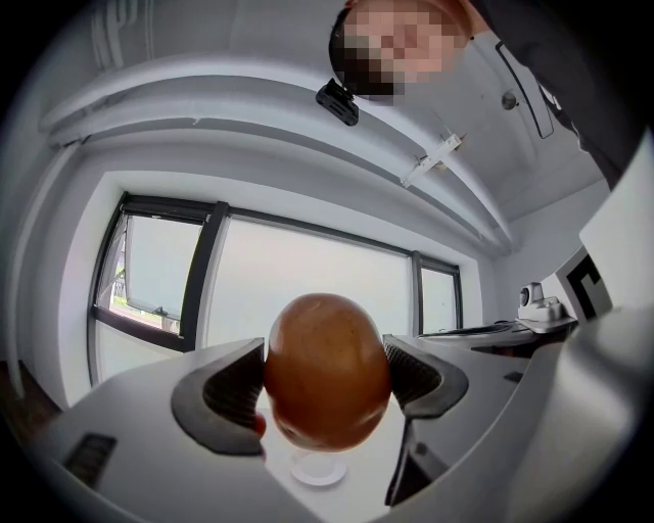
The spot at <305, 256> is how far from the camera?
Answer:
Roughly 104.8cm.
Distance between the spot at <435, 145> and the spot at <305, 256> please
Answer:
Roughly 100.3cm.
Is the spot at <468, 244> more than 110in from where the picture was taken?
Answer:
No.
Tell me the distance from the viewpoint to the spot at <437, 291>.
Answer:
Roughly 143.1cm.
